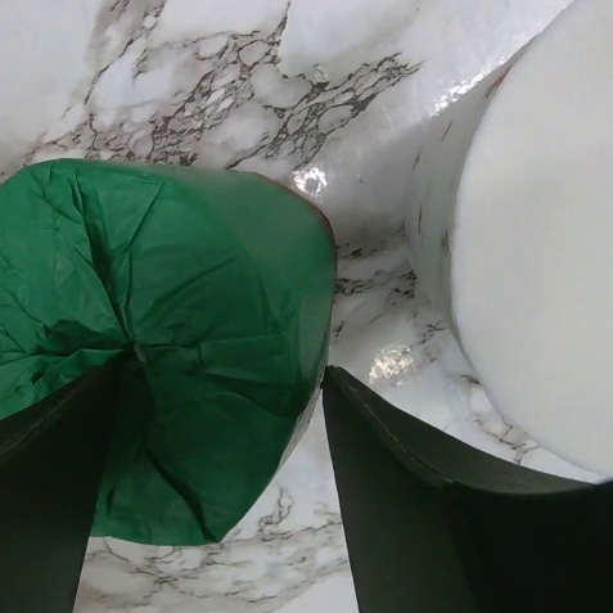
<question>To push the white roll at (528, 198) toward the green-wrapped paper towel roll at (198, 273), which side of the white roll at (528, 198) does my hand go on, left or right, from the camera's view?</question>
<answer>right</answer>
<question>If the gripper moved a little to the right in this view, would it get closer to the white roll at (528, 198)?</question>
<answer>yes</answer>
